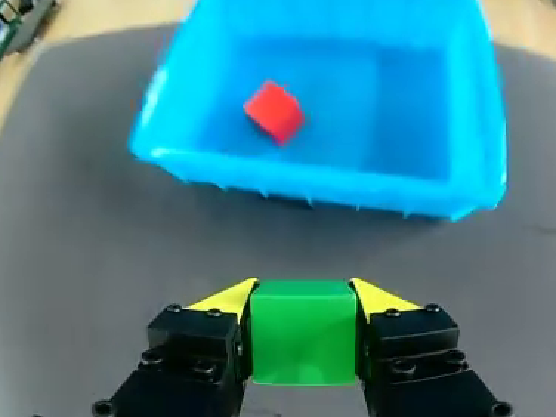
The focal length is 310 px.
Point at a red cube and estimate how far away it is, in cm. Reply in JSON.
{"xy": [274, 110], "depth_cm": 21.7}
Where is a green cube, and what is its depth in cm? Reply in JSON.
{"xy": [302, 331], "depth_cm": 8.8}
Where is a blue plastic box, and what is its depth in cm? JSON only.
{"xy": [462, 135], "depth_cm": 20.5}
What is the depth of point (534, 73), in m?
0.24
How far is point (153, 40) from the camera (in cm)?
31.2
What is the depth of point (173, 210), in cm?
23.4
